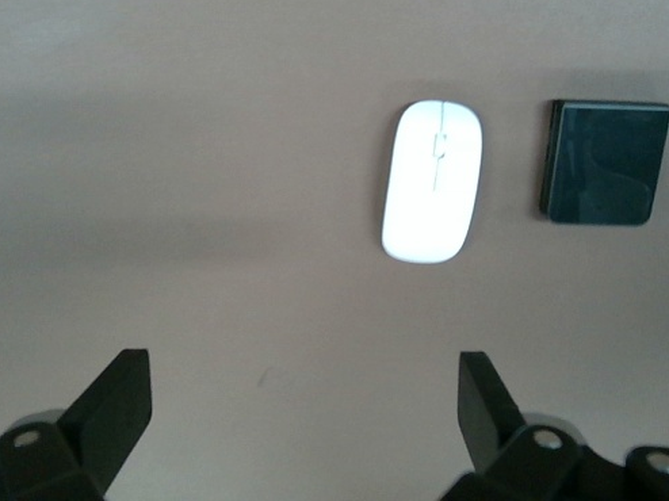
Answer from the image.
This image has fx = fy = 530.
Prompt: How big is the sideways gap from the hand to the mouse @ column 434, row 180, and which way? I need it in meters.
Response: 0.073 meters to the right or so.

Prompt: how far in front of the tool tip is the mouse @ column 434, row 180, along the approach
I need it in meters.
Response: The mouse @ column 434, row 180: 0.182 meters.

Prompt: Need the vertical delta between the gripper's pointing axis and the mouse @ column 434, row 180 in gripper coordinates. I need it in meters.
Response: I'd say 0.047 meters up.

